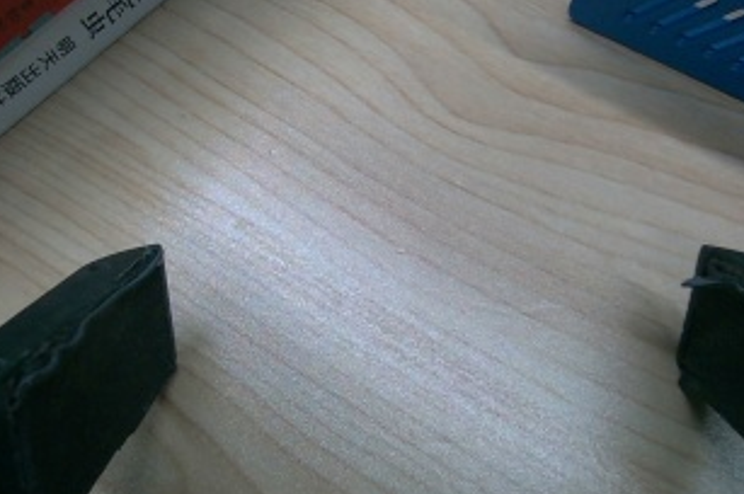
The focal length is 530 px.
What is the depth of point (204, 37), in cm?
13.3
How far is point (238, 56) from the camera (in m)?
0.130
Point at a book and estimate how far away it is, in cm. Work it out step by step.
Pixel: (27, 73)
Opposite edges: (67, 7), (101, 49)
Size in the image = √((101 − 67)² + (49 − 7)²) = 54 px
True size ≈ 1.2 cm
Depth = focal length × true size ÷ size in the image = 530 × 1.2 ÷ 54 = 11.8 cm
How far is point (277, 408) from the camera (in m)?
0.093
